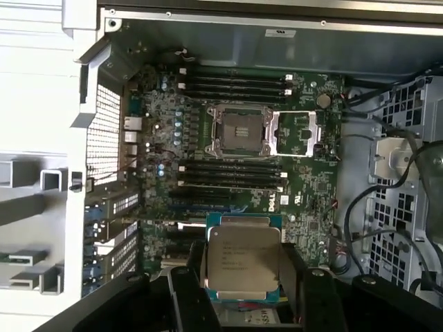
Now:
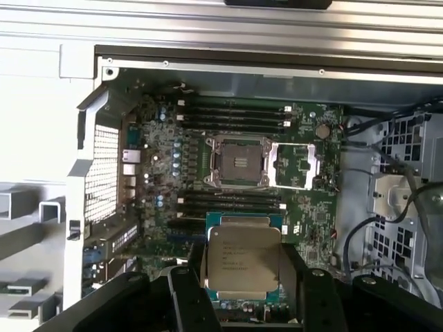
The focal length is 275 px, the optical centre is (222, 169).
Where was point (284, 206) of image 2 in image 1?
[285, 174]
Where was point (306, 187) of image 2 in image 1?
[307, 154]
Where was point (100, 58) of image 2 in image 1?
[102, 9]
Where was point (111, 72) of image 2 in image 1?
[113, 23]
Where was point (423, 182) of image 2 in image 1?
[425, 144]
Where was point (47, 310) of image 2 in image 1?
[48, 278]
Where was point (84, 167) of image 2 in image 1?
[86, 120]
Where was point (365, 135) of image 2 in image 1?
[365, 106]
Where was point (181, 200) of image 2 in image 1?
[182, 168]
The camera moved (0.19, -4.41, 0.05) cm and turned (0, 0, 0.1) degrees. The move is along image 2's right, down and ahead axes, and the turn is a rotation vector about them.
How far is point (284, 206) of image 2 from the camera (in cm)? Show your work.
In image 1: (285, 174)
Lens distortion: small
Without the rotation = (285, 174) rotated by (0, 0, -0.1) degrees = (285, 174)
Disparity in y = 174 − 206 = -32 px
Pixels from centre = 174 − 169 = 5 px
Depth = (focal length × move down − pixels from centre × move ahead) ÷ disparity = (275 × (-4.41) − 5 × 0.05) ÷ (-32) = (-1212.75 − 0.25) ÷ (-32) = -1213 ÷ (-32) = 37.9 cm
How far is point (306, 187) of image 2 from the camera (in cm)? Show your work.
In image 1: (307, 154)
Lens distortion: small
Without the rotation = (307, 154) rotated by (0, 0, -0.1) degrees = (307, 154)
Disparity in y = 154 − 187 = -33 px
Pixels from centre = 154 − 169 = -15 px
Depth = (focal length × move down − pixels from centre × move ahead) ÷ disparity = (275 × (-4.41) − (-15) × 0.05) ÷ (-33) = (-1212.75 − (-0.75)) ÷ (-33) = -1212 ÷ (-33) = 36.7 cm
